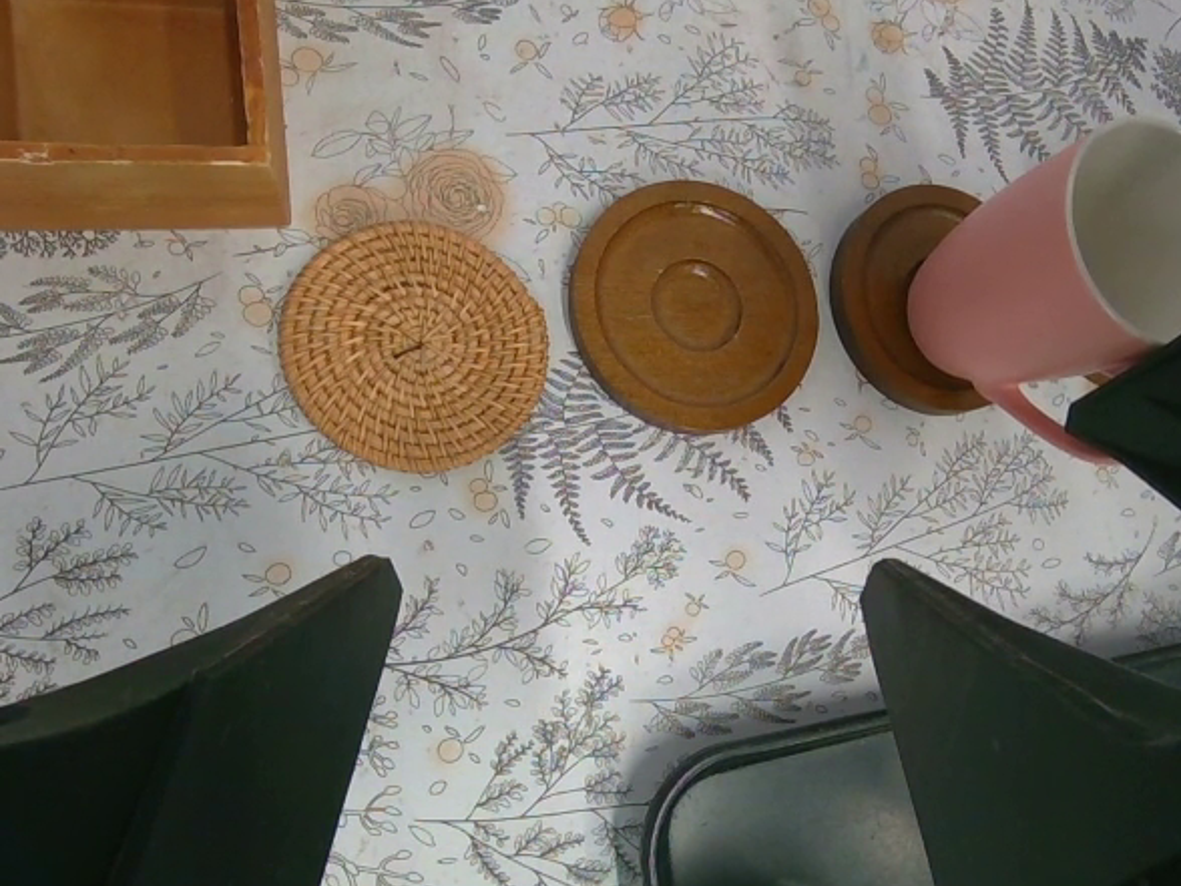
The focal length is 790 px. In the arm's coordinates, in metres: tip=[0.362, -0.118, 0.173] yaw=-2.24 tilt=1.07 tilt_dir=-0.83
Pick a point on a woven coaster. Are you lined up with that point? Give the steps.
Woven coaster: at (412, 334)
Where the gripper would land if lowered straight down: (517, 594)
Error right in the image ~ -0.044 m
Error up in the image ~ 0.098 m
Image right, in the arm's axes = (cos(yaw), sin(yaw)) = (cos(-2.24), sin(-2.24)) = (-0.620, -0.784)
Image up, in the arm's axes = (-sin(yaw), cos(yaw)) = (0.784, -0.620)
Move = error right * image right + error up * image up = -0.044 * (-0.620, -0.784) + 0.098 * (0.784, -0.620) = (0.104, -0.026) m
Goal = tip + move = (0.362, -0.118) + (0.104, -0.026) = (0.466, -0.144) m
Length of the move = sqrt(0.104**2 + (-0.026)**2) = 0.107 m
Lined up (within 0.02 m)? 0.107 >= 0.02, so no
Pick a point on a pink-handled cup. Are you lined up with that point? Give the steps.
Pink-handled cup: at (1077, 270)
Where the gripper would land if lowered straight down: (517, 594)
Error right in the image ~ 0.160 m
Error up in the image ~ 0.101 m
Image right, in the arm's axes = (cos(yaw), sin(yaw)) = (cos(-2.24), sin(-2.24)) = (-0.620, -0.784)
Image up, in the arm's axes = (-sin(yaw), cos(yaw)) = (0.784, -0.620)
Move = error right * image right + error up * image up = 0.160 * (-0.620, -0.784) + 0.101 * (0.784, -0.620) = (-0.020, -0.188) m
Goal = tip + move = (0.362, -0.118) + (-0.020, -0.188) = (0.342, -0.306) m
Length of the move = sqrt((-0.020)**2 + (-0.188)**2) = 0.189 m
Lined up (within 0.02 m)? 0.189 >= 0.02, so no
